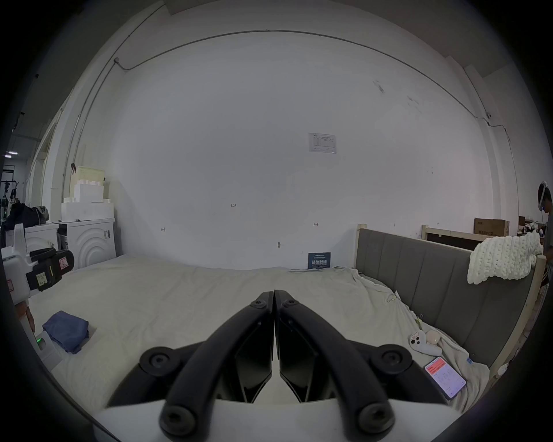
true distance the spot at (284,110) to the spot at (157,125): 121.3 cm
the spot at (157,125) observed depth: 111.8 cm
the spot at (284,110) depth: 114.2 cm
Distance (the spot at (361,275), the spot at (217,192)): 117.7 cm
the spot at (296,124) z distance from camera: 115.3 cm
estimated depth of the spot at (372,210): 120.3 cm
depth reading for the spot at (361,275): 93.0 cm
